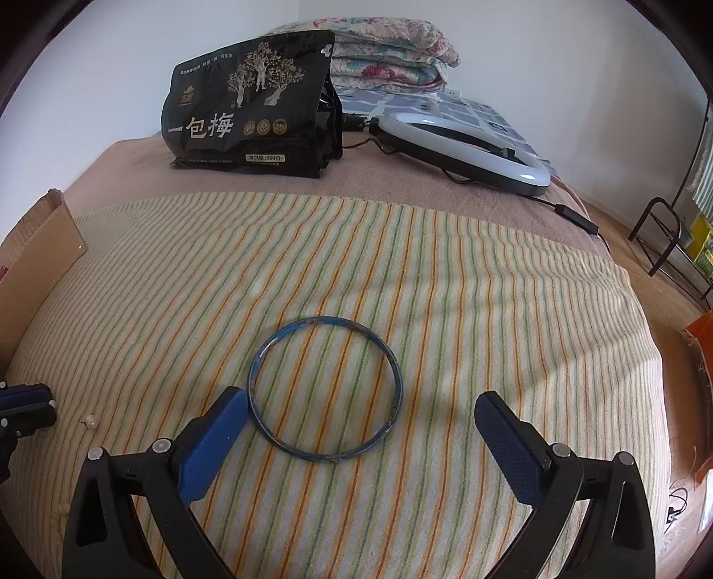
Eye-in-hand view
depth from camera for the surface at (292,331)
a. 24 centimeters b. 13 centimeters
b.

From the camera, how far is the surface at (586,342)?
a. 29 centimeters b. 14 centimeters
b.

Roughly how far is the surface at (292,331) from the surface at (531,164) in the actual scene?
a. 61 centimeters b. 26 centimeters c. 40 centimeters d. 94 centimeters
c.

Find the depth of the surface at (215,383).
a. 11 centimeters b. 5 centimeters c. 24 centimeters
a.

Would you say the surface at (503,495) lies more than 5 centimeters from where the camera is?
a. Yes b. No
a.

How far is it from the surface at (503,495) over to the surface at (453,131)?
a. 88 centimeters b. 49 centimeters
b.

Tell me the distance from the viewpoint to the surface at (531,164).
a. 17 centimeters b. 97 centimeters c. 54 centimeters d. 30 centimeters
d.

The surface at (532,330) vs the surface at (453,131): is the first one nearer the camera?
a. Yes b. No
a.

